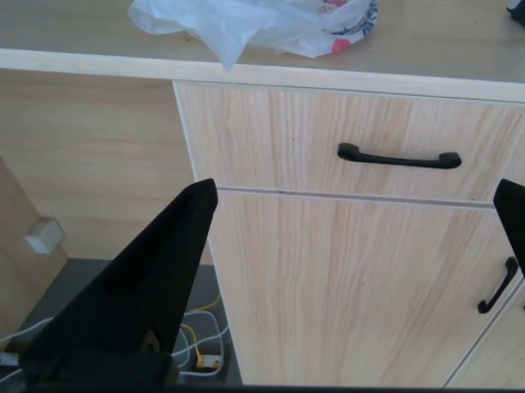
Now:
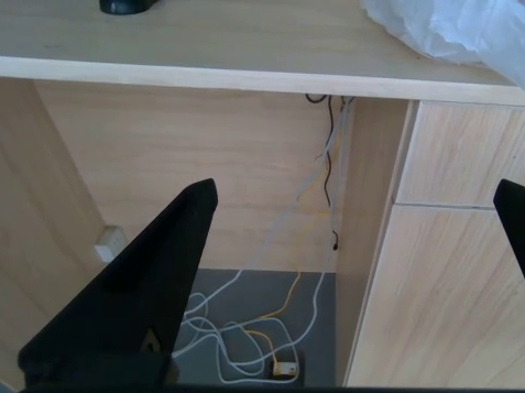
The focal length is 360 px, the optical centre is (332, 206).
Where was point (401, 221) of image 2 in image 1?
hidden
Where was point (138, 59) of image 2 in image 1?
out of view
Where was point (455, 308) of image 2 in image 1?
[308, 299]
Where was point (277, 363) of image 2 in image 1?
[201, 356]
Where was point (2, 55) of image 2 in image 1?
out of view
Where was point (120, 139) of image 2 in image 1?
[38, 130]
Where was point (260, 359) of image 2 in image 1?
[182, 351]
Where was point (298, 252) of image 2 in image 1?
hidden
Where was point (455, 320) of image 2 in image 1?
[315, 311]
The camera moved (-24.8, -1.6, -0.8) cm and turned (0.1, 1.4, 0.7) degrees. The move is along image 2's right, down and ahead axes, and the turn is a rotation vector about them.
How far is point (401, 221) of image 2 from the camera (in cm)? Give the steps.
Same point in image 1: hidden, so can't triangulate
Depth: about 45.6 cm
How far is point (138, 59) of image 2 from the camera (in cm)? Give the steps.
Same point in image 1: out of view, so can't triangulate
Depth: about 30.3 cm
